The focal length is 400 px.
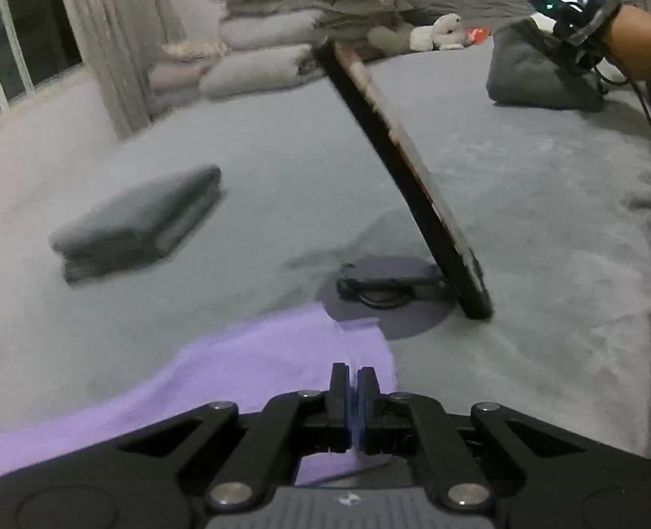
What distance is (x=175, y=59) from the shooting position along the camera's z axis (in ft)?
6.918

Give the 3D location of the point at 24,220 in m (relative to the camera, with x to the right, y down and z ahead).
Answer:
(-0.864, -0.134, 0.911)

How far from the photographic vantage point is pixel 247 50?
51.85 inches

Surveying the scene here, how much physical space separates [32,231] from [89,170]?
44.5 cm

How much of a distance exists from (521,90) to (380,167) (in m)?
0.265

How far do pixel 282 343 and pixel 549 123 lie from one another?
0.427 meters

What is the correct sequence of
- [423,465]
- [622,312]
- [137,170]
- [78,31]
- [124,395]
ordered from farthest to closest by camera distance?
[78,31] > [137,170] > [124,395] > [622,312] > [423,465]

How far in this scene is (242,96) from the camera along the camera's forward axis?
128.0 centimetres

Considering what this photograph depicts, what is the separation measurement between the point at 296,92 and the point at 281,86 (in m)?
0.162

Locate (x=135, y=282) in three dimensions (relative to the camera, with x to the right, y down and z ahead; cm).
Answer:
(-18.5, 1.6, 36.2)

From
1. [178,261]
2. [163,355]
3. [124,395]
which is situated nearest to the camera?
[124,395]

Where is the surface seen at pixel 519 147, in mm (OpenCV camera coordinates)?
(206, -128, 383)

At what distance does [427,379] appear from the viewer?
0.616 ft

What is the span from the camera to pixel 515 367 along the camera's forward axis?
0.176 metres

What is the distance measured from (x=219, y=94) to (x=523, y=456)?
5.182 ft

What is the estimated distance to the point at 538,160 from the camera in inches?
13.72

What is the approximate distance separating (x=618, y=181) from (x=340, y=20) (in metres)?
1.087

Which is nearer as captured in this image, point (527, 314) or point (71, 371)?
point (527, 314)

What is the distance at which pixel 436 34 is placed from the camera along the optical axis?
3.608ft

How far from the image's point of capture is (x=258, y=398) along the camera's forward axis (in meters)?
0.178

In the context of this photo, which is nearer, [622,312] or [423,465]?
[423,465]

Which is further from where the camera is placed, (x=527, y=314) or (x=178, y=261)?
(x=178, y=261)

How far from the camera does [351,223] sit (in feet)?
1.093
